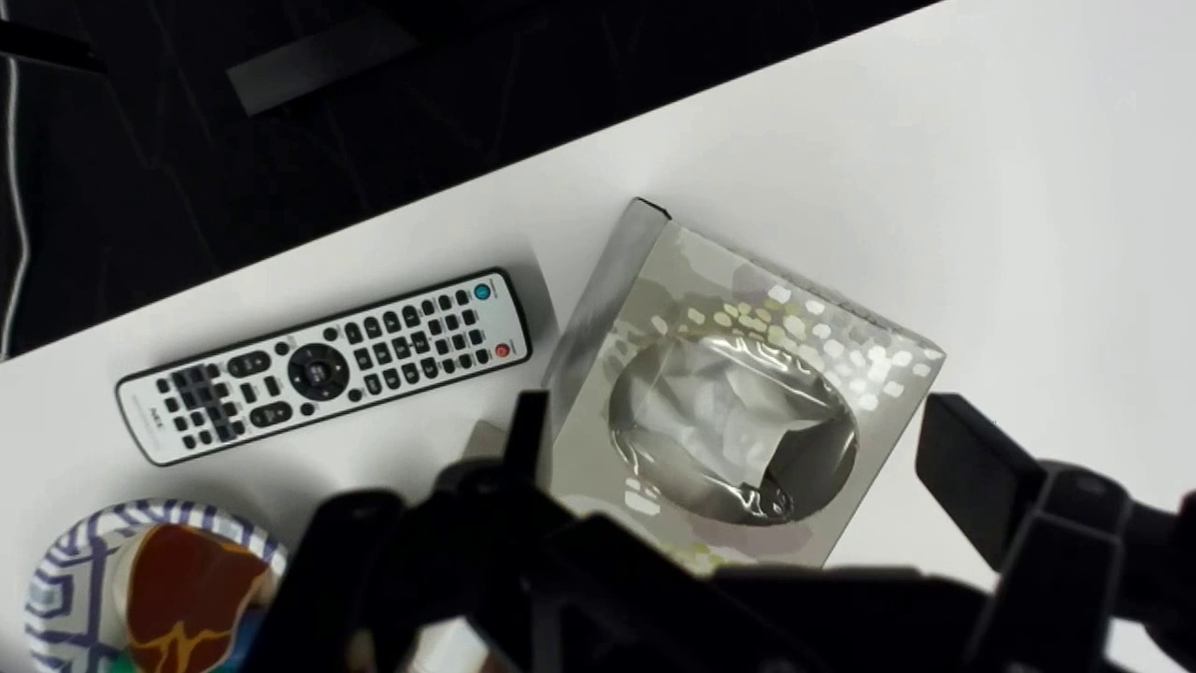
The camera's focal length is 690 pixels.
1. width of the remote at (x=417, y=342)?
4.6 centimetres
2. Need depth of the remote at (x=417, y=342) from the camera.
32.3 centimetres
